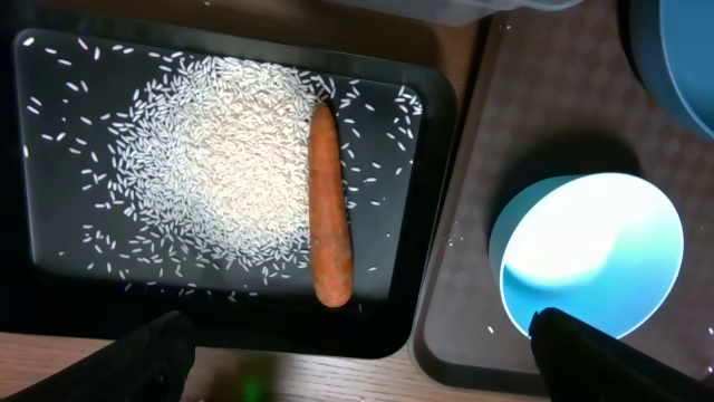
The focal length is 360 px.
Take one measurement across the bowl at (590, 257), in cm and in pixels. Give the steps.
Physical size: about 11.7 cm
Edges: (490, 253), (681, 257)
Size in pixels = sqrt((681 - 490)^2 + (257 - 253)^2) = 191 px
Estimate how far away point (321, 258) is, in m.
0.23
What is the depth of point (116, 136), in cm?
22.5
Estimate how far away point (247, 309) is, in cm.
26.0
